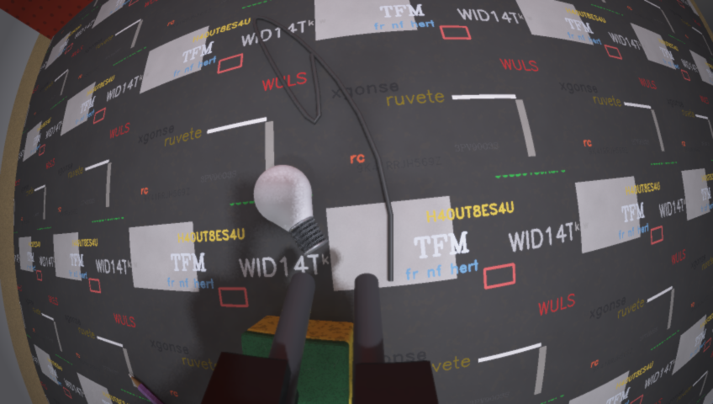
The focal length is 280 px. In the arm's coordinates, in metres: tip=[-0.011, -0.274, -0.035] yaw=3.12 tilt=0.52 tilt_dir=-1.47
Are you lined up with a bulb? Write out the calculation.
Bulb: at (289, 204)
Spot straight below the gripper: (351, 264)
Offset right in the picture ≈ -0.030 m
Offset up in the picture ≈ 0.034 m
Picture right, in the arm's axes = (cos(yaw), sin(yaw)) = (cos(3.12), sin(3.12)) = (-1.000, 0.022)
Picture up, in the arm's axes = (-sin(yaw), cos(yaw)) = (-0.022, -1.000)
Move = offset right × picture right + offset up × picture up = -0.030 × (-1.000, 0.022) + 0.034 × (-0.022, -1.000) = (0.029, -0.035) m
Target = tip + move = (-0.011, -0.274) + (0.029, -0.035) = (0.018, -0.309) m
Distance to move = √(0.029² + (-0.035)²) = 0.045 m
Lined up (within 0.02 m)? 0.045 ≥ 0.02, so no
